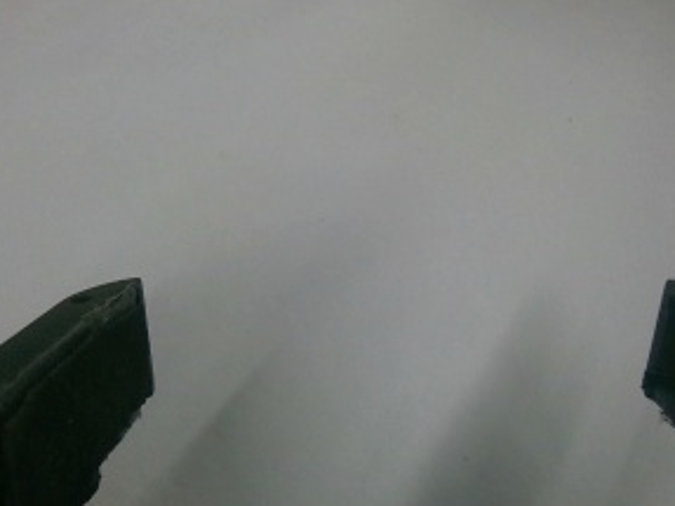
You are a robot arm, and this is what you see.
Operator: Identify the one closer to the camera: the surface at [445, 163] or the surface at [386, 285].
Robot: the surface at [386, 285]
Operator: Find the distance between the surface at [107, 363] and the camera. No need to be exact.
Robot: 3 inches
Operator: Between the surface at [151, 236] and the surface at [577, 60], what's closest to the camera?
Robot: the surface at [151, 236]
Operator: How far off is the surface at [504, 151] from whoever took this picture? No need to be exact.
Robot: 7 inches
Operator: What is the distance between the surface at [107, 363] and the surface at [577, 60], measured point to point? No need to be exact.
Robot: 8 inches
